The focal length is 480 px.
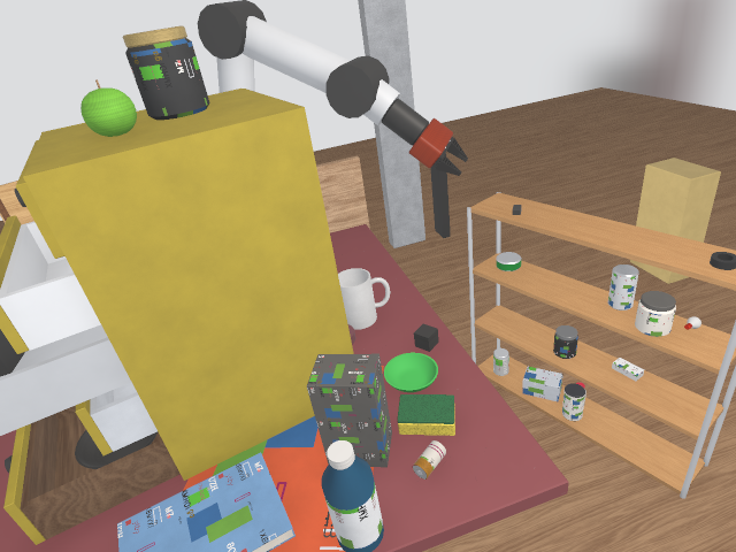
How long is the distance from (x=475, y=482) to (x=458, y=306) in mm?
1716

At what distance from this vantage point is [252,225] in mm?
616

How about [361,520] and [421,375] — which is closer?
[361,520]

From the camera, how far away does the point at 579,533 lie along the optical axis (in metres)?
1.341

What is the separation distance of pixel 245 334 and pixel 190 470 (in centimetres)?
24.0

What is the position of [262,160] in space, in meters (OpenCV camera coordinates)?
(-0.130, -0.143, 0.589)

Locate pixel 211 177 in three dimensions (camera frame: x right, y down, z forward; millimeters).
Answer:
(-187, -117, 567)

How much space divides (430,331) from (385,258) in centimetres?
37.9

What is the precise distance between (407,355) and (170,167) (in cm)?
51.8

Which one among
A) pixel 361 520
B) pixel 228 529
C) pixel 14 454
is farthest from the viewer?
pixel 14 454

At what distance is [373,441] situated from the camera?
670mm

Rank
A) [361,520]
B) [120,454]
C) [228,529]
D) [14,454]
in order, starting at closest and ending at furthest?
1. [361,520]
2. [228,529]
3. [14,454]
4. [120,454]

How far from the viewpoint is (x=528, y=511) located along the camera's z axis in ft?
4.642

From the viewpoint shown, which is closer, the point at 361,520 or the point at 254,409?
the point at 361,520

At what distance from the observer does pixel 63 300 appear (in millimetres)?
553

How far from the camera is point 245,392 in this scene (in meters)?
0.716

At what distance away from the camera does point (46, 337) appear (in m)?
0.560

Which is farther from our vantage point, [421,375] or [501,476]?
[421,375]

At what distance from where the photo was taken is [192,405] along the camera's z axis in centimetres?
68.0

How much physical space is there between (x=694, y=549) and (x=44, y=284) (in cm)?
160.1

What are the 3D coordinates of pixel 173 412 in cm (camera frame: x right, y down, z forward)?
(-27.5, 19.2, 66.9)

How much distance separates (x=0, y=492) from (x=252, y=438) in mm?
410

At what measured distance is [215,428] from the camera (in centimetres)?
71.5
